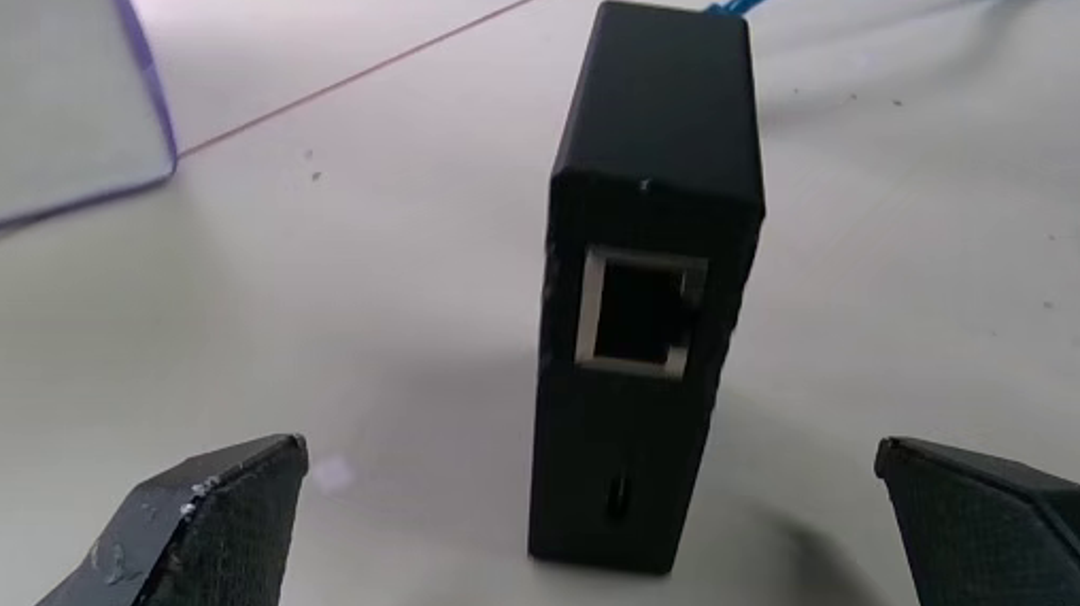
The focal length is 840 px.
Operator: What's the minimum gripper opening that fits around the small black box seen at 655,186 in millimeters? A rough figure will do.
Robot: 20mm
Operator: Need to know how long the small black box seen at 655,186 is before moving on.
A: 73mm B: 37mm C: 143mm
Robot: A
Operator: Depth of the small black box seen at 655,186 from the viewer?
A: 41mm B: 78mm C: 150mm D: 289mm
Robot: B
